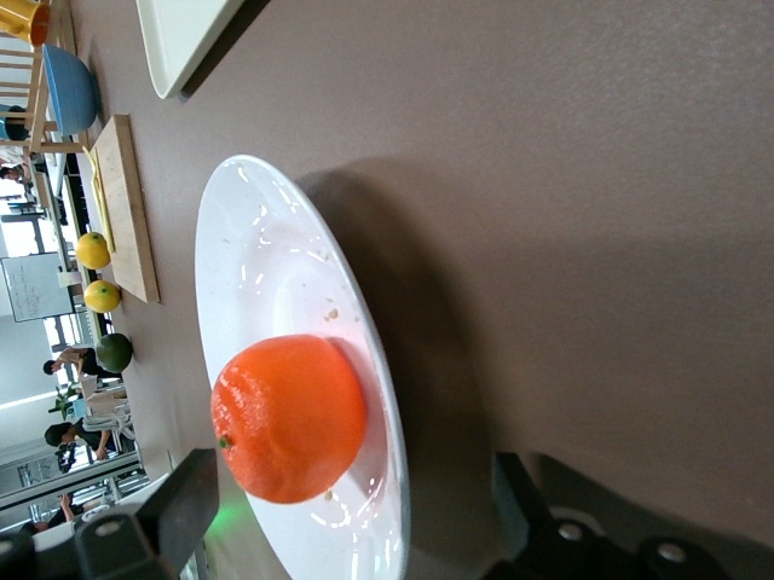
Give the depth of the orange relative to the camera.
Around 185 millimetres.
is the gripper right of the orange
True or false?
True.
